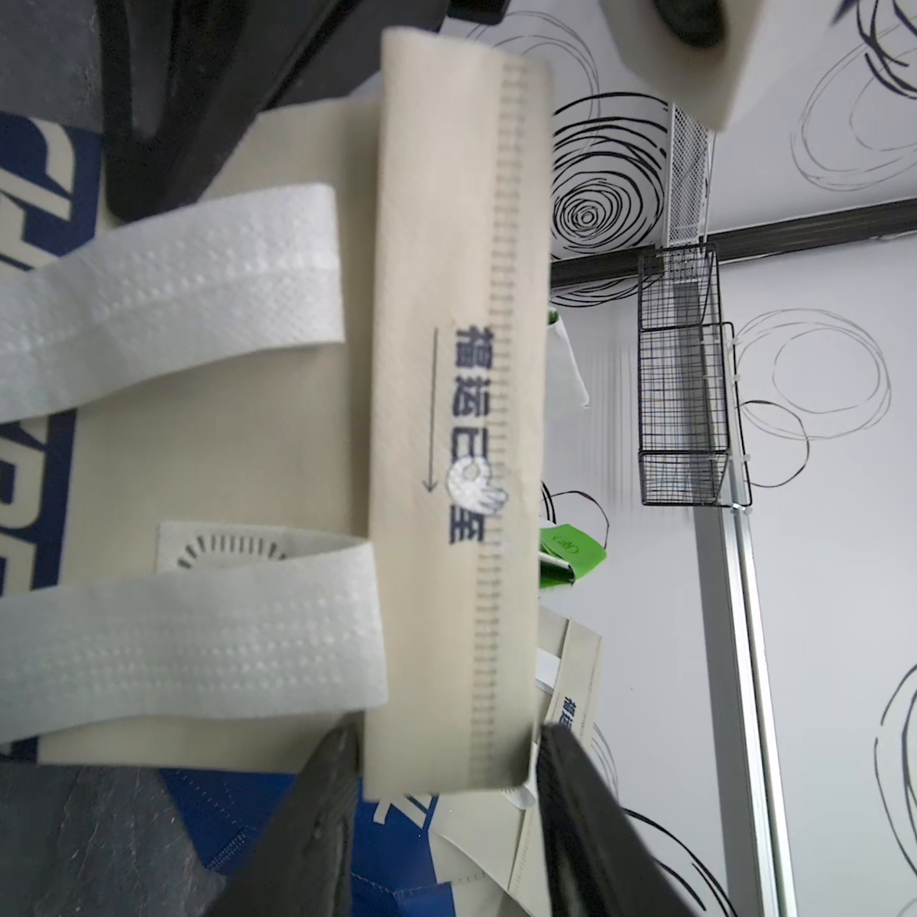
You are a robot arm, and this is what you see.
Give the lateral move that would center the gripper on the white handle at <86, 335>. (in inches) 2.5 inches left
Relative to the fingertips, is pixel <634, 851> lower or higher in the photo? lower
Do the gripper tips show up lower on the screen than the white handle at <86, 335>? yes
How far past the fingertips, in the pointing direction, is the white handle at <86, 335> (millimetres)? approximately 24 millimetres
